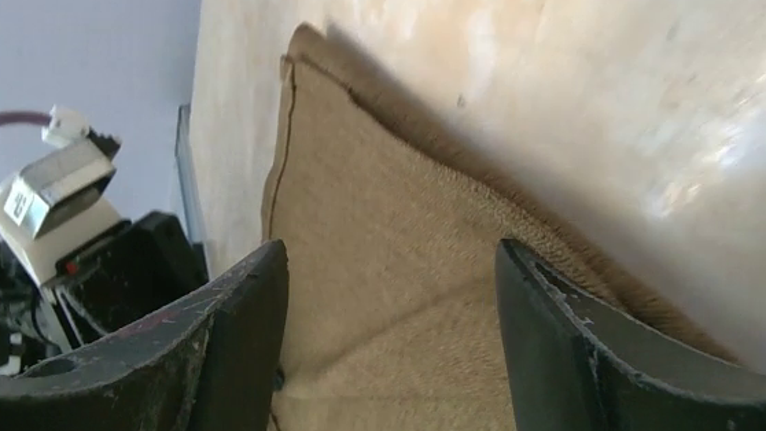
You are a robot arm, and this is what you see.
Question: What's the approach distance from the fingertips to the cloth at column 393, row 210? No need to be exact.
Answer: About 41mm.

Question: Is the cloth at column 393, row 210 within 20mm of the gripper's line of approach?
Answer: No.

